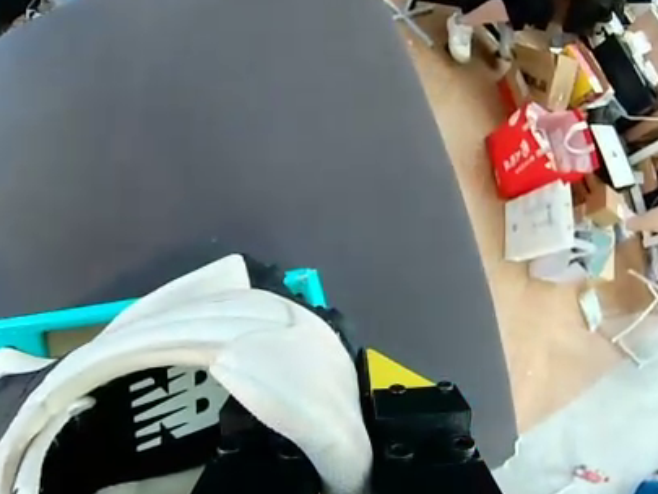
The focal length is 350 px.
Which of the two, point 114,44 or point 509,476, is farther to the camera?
point 509,476

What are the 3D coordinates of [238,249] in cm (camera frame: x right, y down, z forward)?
(-10.6, 0.4, 39.2)

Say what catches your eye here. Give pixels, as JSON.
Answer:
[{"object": "shoe", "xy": [156, 384]}]

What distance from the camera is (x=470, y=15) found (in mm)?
1188

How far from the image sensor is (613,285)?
1.333 meters

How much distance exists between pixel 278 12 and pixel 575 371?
1735mm

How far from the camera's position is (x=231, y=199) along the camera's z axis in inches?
15.81

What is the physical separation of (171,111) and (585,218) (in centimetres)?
151.5

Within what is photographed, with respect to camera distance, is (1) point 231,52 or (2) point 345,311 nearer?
(2) point 345,311

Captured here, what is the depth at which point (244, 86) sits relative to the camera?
431 mm

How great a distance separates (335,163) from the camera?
0.427 meters

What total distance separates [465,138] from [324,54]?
1.069 meters

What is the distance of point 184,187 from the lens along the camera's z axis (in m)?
0.396

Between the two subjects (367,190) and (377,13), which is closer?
(367,190)

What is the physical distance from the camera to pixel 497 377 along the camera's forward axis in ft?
1.323

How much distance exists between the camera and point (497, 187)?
1296 mm

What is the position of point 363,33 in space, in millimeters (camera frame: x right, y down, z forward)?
(52, -343, 475)

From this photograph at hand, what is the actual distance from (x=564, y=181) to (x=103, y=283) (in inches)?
52.88
